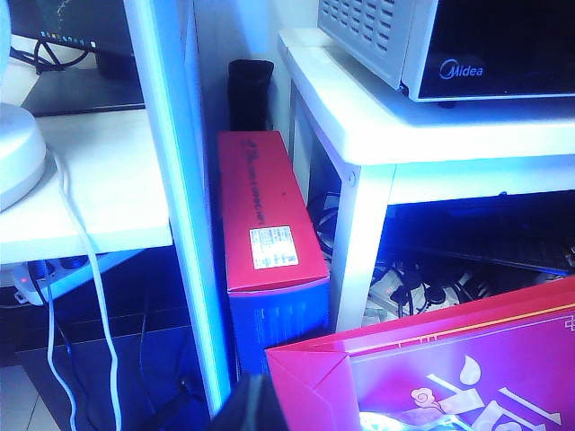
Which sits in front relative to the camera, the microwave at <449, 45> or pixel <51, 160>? microwave at <449, 45>
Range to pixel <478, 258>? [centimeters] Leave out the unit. 69.7
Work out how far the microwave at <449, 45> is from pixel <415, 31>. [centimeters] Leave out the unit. 2.9
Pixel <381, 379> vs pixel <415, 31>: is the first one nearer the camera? No
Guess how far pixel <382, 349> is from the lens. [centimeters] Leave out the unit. 43.7
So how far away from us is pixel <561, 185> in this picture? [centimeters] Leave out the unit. 46.6
